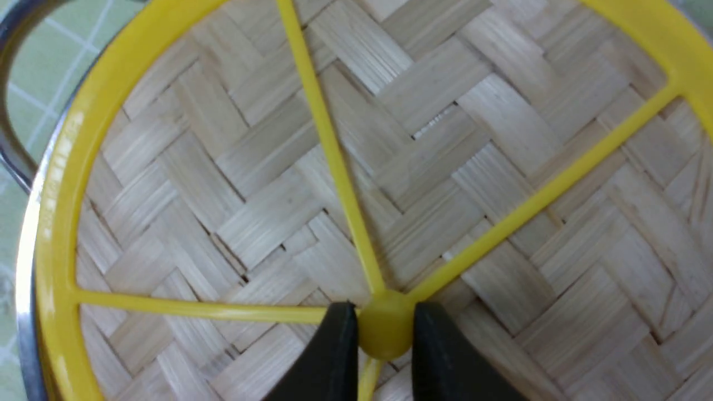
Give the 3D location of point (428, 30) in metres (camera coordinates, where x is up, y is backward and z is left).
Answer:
(0.050, -0.141, -0.017)

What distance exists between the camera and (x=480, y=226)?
0.443 ft

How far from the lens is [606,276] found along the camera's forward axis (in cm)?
12.8

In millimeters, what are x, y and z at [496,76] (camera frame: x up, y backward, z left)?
(37, -139, -35)

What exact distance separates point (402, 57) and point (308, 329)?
0.262ft

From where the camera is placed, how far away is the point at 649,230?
0.429 ft

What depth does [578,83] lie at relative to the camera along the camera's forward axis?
5.39 inches

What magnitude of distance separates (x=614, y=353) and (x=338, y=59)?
0.348 feet

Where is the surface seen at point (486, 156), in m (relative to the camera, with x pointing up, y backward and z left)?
(0.014, -0.137, -0.032)

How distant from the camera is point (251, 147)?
0.488 ft

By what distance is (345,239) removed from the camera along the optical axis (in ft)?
0.460

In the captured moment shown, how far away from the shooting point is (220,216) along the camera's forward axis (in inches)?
5.85

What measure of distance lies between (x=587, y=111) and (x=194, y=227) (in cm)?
11.6

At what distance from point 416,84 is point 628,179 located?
0.062m

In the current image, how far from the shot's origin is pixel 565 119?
13.6 cm

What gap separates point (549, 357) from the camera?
12.5 centimetres

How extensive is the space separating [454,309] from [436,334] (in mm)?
36
